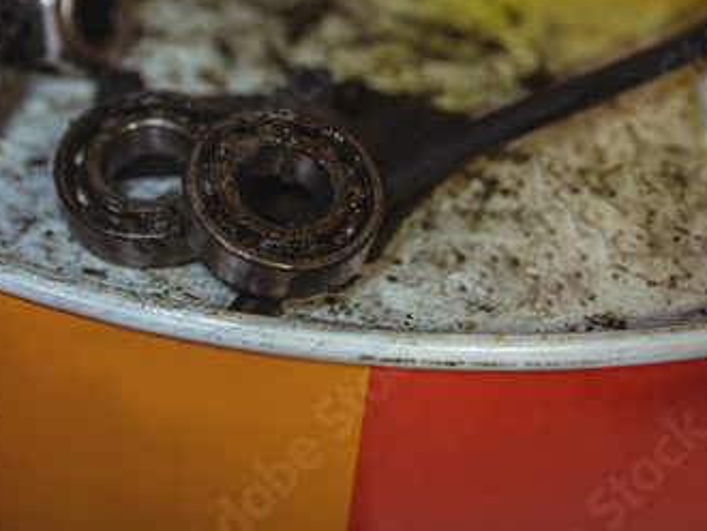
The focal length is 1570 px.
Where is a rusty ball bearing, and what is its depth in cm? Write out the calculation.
Position in the image: (281, 204)
Edges: (185, 172), (375, 234)
Span in the image = √((375 − 185)² + (234 − 172)²) = 200 px
Physical span ≈ 6.9 cm
Depth = focal length × physical span / span in the image = 1570 × 6.9 / 200 = 54.2 cm
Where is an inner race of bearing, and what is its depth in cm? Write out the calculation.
Position in the image: (286, 187)
Edges: (236, 170), (333, 204)
Span in the image = √((333 − 236)² + (204 − 170)²) = 103 px
Physical span ≈ 3.7 cm
Depth = focal length × physical span / span in the image = 1570 × 3.7 / 103 = 56.4 cm
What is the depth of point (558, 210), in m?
0.60
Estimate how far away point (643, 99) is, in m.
0.65
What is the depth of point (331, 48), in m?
0.67
